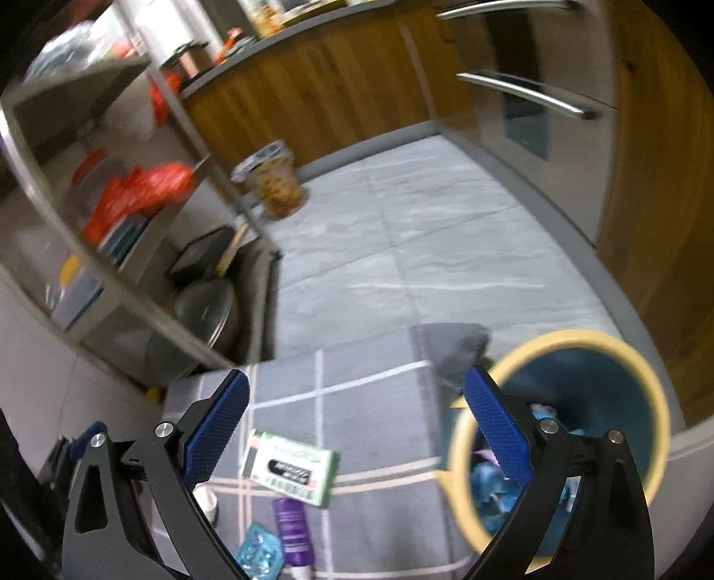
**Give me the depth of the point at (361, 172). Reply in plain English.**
1.222 metres.

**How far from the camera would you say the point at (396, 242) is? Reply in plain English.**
0.828 metres from the camera.

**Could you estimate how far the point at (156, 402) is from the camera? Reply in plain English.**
It's about 0.470 metres away.

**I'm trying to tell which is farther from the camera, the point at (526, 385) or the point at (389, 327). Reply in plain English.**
Farther: the point at (389, 327)

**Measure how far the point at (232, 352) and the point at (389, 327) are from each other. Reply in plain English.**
Looks like 0.390 metres.

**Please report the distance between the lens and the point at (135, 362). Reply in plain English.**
Its depth is about 0.604 metres.

